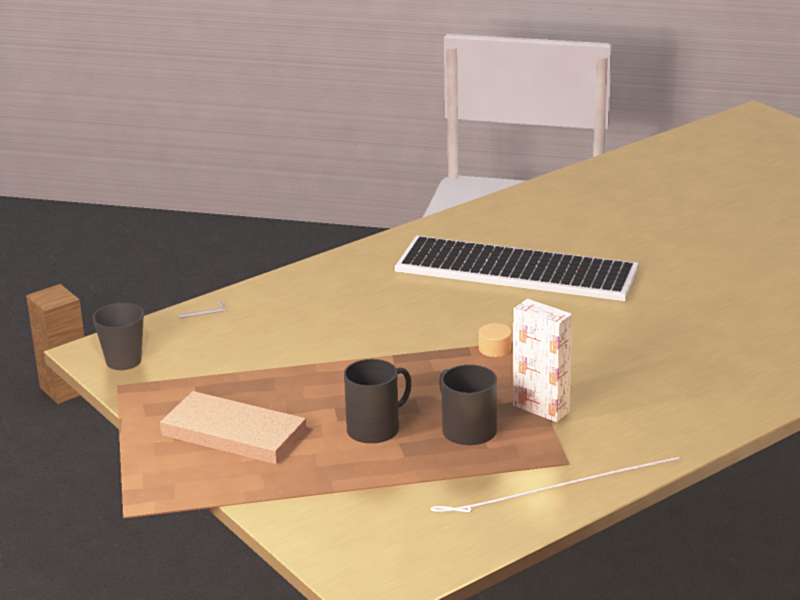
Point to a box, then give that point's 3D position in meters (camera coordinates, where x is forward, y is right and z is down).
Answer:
(233, 427), at (2.698, -0.262, 0.201)

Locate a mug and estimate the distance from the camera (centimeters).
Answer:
[373, 400], 265.7 centimeters

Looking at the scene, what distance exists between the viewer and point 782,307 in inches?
119.95

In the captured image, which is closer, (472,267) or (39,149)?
(472,267)

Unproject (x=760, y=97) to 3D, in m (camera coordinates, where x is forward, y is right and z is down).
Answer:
(4.796, 1.009, -0.567)

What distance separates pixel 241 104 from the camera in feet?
17.020

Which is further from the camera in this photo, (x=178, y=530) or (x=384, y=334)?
(x=178, y=530)

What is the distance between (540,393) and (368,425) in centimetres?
28.2

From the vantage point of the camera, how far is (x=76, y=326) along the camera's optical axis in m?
4.371

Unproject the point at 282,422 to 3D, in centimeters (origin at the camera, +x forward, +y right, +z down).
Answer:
(270.7, -18.6, 19.3)

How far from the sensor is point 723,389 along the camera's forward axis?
2.813 m

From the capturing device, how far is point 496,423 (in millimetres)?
2704

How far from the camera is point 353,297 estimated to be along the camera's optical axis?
311.9 centimetres

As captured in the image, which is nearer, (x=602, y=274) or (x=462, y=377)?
(x=462, y=377)

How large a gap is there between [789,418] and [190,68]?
288.0 centimetres

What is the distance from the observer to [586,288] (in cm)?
309.7

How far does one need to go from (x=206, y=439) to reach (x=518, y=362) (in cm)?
50.9

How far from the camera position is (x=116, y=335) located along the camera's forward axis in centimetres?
287.0

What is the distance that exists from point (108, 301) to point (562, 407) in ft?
8.006
